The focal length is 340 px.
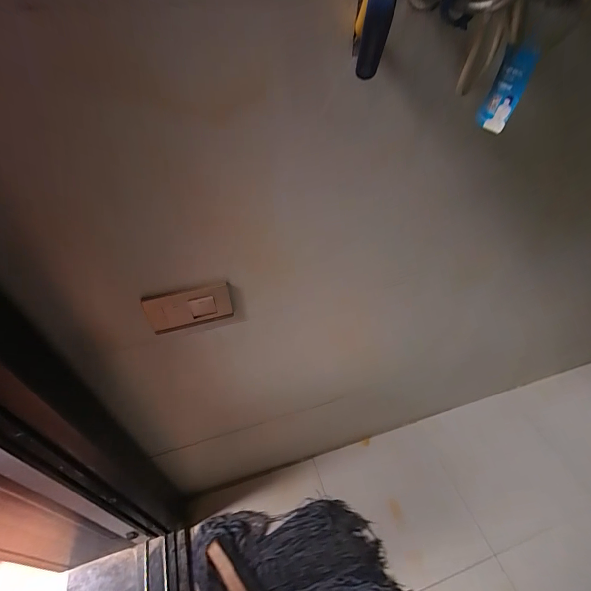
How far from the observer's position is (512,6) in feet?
0.879

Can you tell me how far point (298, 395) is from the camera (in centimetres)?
85.7

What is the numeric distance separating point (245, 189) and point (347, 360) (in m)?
0.535

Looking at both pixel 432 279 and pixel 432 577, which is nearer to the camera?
pixel 432 279

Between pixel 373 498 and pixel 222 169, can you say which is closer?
pixel 222 169

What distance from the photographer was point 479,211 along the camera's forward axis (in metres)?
0.625

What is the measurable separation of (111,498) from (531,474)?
124.0 centimetres

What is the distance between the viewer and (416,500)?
109.5 cm

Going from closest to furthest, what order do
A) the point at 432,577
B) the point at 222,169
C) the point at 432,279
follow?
the point at 222,169 < the point at 432,279 < the point at 432,577

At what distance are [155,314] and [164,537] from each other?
821 millimetres

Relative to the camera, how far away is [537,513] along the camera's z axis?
1.041 m

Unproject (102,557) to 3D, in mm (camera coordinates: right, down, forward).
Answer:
(-525, 711, 923)

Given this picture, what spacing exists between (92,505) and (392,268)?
758mm

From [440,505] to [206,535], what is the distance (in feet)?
2.357

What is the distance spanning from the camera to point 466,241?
2.222 feet

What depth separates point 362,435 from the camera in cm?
114.0

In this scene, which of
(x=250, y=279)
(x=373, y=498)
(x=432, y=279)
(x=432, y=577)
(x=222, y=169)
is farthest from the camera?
(x=373, y=498)

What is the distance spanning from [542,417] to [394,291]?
960 mm

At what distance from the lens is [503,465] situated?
1145mm

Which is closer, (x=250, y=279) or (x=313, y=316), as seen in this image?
(x=250, y=279)

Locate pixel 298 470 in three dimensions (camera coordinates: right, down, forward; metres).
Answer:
(0.009, 0.573, 1.114)

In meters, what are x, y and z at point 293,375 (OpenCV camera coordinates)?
(-0.005, 0.197, 0.834)

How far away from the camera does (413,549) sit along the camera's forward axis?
98.8cm
